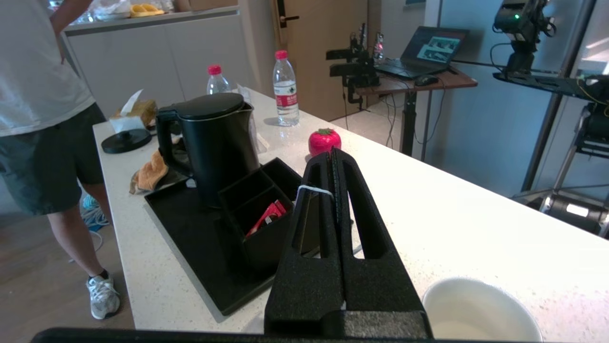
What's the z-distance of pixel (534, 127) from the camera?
I'd say 137.6 centimeters.

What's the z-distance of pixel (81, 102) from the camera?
I'd say 118.9 centimeters.

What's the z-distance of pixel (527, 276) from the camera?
I'd say 39.6 centimeters.

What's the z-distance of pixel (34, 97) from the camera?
I'd say 103.7 centimeters.

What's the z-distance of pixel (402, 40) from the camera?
I'd say 340.6 centimeters.

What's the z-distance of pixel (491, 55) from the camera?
I'd say 142.5 centimeters.

